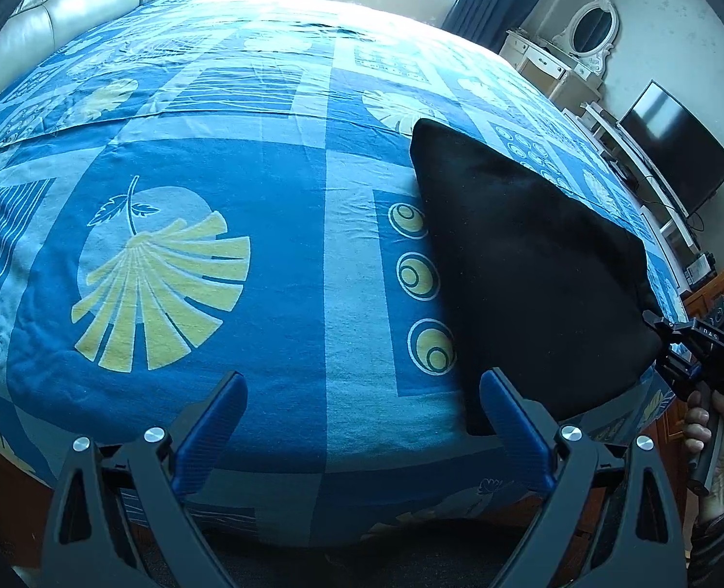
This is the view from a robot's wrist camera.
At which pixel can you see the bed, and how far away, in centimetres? (x=287, y=286), 16cm
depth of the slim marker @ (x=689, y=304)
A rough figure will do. Not found.
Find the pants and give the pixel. (x=524, y=286)
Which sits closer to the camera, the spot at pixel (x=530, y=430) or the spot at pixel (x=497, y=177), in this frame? The spot at pixel (x=530, y=430).
